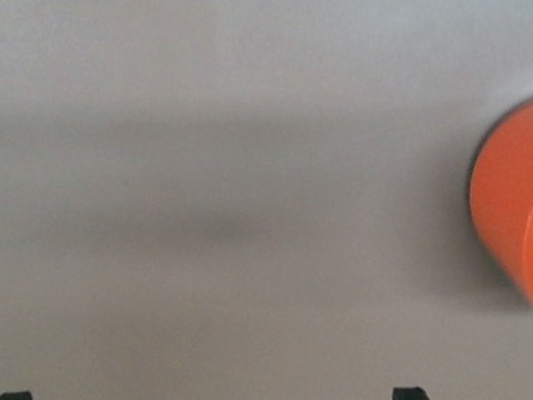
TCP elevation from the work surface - 17.1 in
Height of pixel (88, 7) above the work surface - 0.0 in
